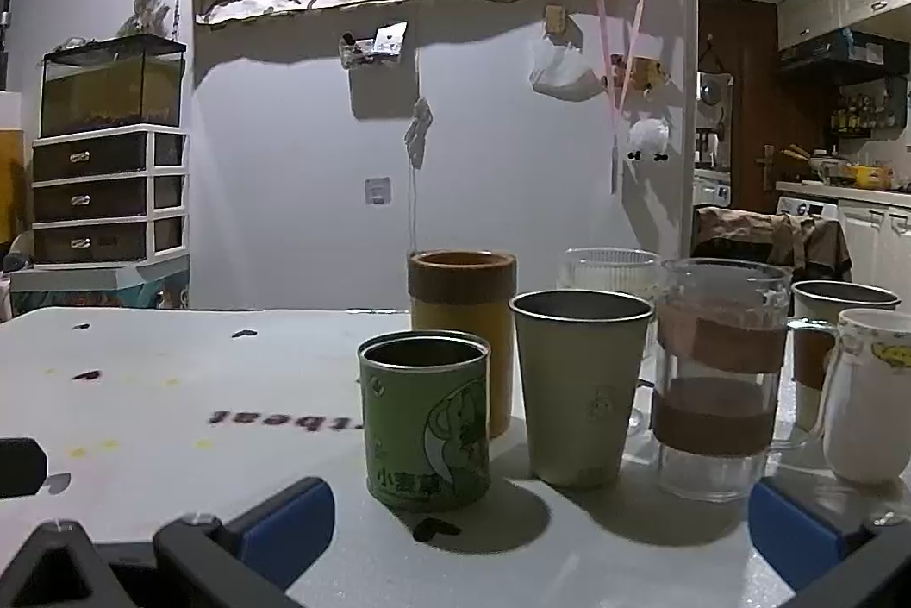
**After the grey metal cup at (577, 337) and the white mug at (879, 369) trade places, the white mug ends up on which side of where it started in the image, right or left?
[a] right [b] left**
[b] left

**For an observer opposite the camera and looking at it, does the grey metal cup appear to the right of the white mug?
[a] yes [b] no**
[a] yes

